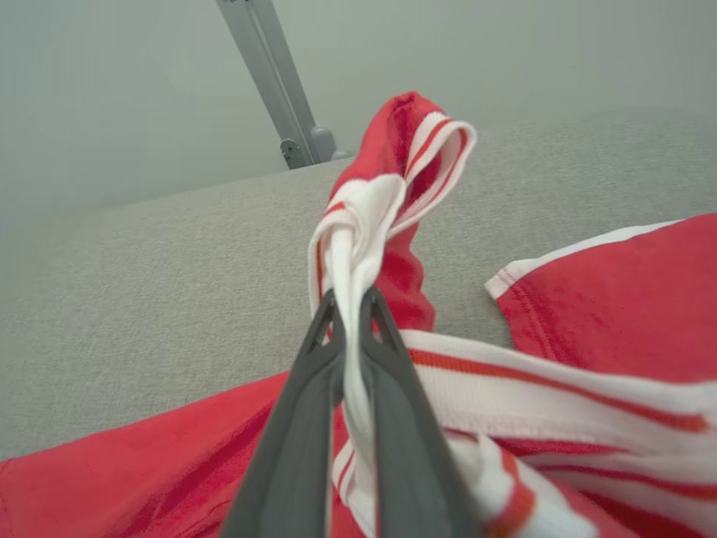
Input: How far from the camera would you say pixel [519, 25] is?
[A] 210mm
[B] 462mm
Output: B
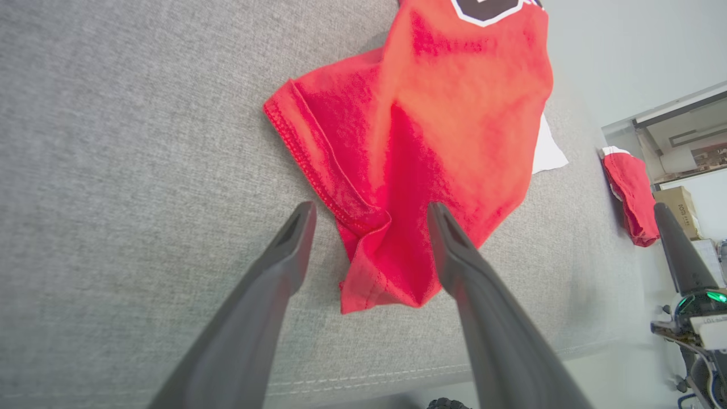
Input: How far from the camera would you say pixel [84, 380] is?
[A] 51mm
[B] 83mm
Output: B
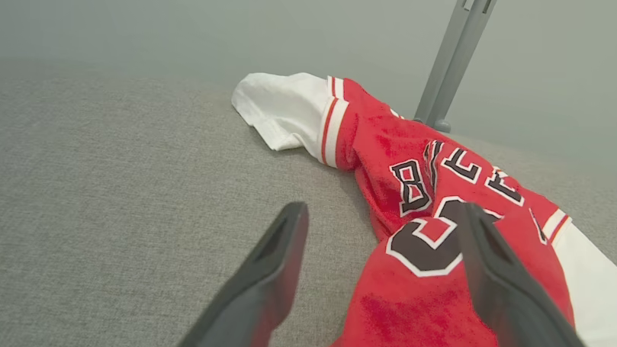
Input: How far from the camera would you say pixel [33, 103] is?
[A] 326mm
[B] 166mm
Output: A
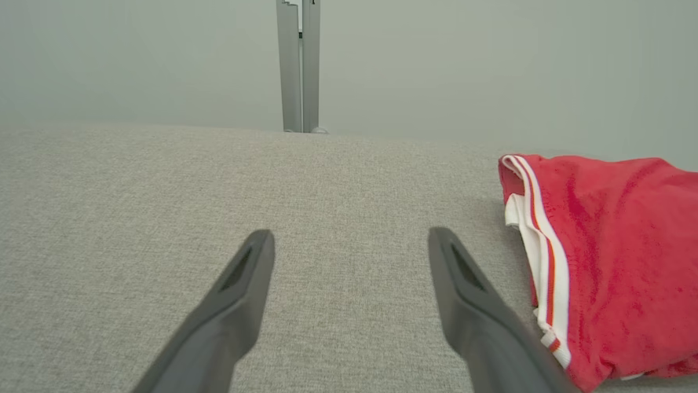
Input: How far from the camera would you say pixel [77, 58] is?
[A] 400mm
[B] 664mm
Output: B
